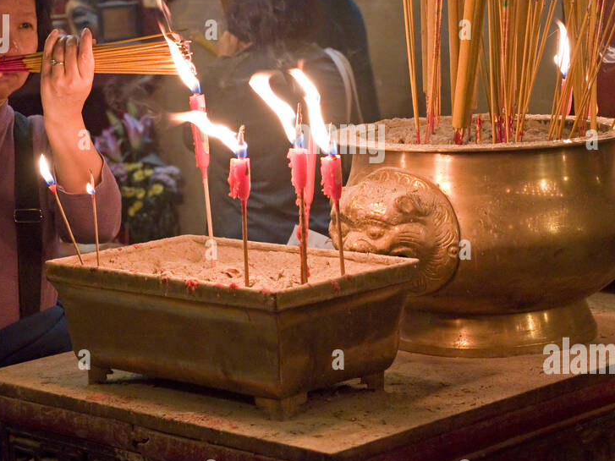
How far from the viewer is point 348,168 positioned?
4.05 m

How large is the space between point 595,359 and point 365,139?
1.61ft

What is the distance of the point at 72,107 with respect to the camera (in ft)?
6.73

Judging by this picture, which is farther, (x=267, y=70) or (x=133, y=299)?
(x=267, y=70)

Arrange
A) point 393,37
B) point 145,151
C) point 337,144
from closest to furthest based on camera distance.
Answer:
point 337,144, point 393,37, point 145,151

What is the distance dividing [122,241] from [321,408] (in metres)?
4.48

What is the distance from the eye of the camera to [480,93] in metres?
5.10

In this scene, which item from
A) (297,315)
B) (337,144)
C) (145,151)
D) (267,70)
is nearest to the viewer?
(297,315)

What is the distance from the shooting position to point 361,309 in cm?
169

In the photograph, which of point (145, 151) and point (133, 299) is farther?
point (145, 151)

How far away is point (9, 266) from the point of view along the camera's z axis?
216 centimetres

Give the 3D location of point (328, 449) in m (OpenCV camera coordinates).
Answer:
(0.02, 0.26, 1.52)

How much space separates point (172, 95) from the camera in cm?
651

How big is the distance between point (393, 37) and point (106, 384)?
12.6ft

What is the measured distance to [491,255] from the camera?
6.16ft

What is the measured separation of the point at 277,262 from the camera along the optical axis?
185cm

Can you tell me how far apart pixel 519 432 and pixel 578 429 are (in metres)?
0.14

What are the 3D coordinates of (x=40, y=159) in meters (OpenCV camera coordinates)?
(-0.42, -0.11, 2.04)

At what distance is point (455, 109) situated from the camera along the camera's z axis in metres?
2.03

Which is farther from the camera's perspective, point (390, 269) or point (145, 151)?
point (145, 151)

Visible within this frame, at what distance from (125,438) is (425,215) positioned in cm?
53

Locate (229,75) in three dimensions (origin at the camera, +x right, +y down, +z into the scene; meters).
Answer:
(-0.22, -0.44, 3.68)

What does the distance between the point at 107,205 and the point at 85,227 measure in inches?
2.0
